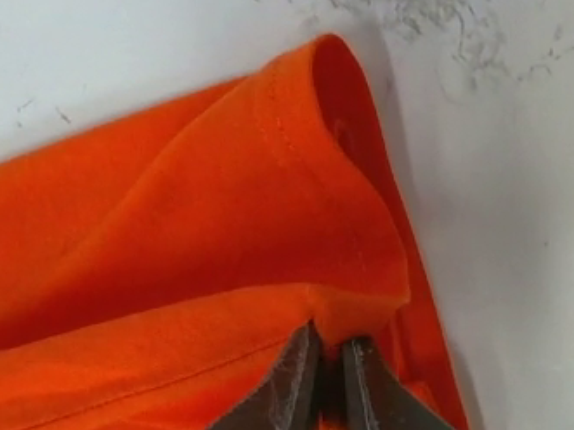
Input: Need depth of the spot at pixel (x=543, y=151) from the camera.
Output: Around 17cm.
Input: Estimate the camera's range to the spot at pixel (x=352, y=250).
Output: Around 18cm.
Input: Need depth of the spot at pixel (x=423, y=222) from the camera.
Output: Around 18cm.
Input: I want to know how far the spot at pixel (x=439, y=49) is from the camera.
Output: Around 17cm.
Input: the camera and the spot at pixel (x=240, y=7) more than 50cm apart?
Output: No.
